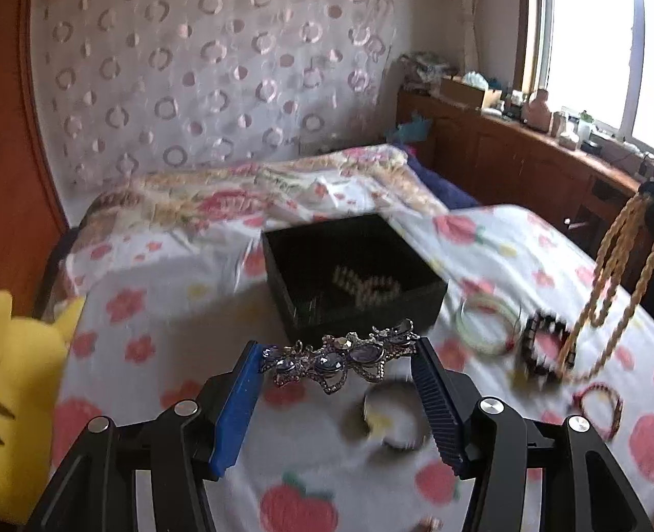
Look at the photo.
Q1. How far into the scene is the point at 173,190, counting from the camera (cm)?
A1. 110.8 cm

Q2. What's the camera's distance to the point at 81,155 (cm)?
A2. 146.5 cm

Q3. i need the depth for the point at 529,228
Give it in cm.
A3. 42.5 cm

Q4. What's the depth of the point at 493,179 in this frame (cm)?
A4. 149.0 cm

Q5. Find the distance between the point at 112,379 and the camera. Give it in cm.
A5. 22.1 cm

